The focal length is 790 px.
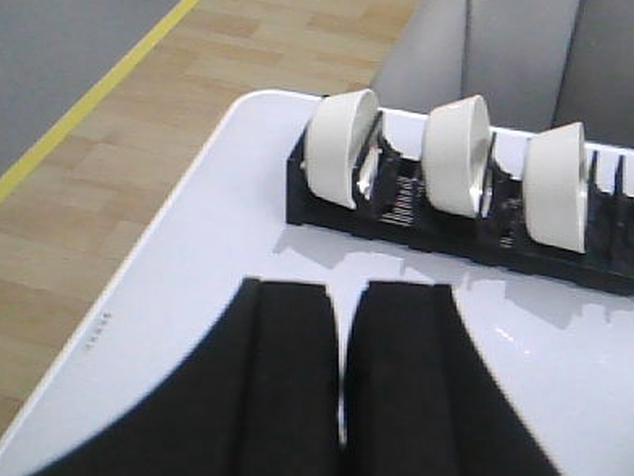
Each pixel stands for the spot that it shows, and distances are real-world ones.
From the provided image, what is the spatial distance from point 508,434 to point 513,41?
955mm

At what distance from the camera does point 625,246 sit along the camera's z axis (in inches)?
28.59

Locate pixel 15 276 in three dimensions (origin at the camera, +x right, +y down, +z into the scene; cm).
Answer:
(-66.7, 8.2, 180.4)

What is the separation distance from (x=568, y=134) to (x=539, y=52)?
338 mm

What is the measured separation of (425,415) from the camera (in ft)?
0.281

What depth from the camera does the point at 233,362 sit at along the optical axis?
0.308ft

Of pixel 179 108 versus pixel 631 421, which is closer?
pixel 631 421

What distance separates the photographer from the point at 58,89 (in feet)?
7.826

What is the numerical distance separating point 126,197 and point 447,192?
142.1 centimetres

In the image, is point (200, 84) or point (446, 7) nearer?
point (446, 7)

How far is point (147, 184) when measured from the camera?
2040 mm

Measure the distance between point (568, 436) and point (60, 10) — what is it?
2.572m

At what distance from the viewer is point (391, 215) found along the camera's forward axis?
759 mm

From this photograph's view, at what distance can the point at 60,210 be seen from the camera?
6.456 feet

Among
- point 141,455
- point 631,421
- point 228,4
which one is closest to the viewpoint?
point 141,455

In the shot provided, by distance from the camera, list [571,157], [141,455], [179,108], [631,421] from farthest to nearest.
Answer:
[179,108], [571,157], [631,421], [141,455]

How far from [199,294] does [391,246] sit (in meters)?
0.185

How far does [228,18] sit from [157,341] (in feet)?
7.270

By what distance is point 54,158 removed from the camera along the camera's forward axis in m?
2.125

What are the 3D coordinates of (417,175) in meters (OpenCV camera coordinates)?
(0.101, -0.064, 0.796)

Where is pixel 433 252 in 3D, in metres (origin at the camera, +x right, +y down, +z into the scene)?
(0.110, 0.014, 0.749)

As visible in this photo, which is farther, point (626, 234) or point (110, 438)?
point (626, 234)

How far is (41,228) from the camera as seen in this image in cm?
191.9
